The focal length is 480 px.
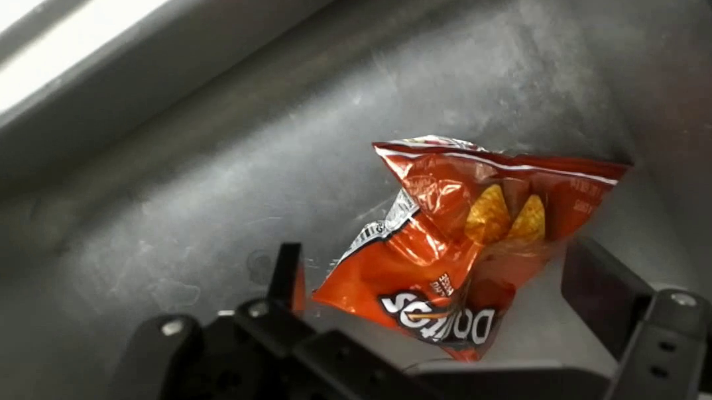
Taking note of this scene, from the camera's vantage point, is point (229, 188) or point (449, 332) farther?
point (229, 188)

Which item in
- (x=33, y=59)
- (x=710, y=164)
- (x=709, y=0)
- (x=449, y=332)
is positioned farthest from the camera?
(x=449, y=332)

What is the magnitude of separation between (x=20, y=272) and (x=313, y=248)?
0.586 feet

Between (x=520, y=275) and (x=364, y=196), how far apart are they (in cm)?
10.2

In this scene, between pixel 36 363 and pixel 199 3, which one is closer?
pixel 199 3

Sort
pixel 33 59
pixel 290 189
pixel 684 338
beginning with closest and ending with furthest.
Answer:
pixel 684 338 → pixel 33 59 → pixel 290 189

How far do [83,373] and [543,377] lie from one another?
0.311 meters

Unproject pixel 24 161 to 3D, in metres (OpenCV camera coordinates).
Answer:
(-0.163, -0.019, 0.234)

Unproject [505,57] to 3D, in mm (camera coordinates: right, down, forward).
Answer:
(83, -79, 272)

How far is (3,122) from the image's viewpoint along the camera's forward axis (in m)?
0.186

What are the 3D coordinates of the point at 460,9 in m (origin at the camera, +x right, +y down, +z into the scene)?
(0.057, -0.105, 0.269)

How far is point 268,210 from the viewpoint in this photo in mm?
309

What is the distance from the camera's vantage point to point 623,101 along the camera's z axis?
247 millimetres

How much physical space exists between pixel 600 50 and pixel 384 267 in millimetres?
153

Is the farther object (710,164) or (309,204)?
(309,204)

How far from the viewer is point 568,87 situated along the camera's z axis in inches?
10.67

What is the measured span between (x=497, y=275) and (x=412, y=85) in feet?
0.391

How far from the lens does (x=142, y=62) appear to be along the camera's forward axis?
197 millimetres

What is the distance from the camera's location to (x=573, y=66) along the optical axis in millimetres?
267

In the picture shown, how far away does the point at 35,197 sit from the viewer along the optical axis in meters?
0.293

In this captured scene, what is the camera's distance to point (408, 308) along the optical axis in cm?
23.3

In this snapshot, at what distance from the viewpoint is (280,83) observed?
0.942 ft
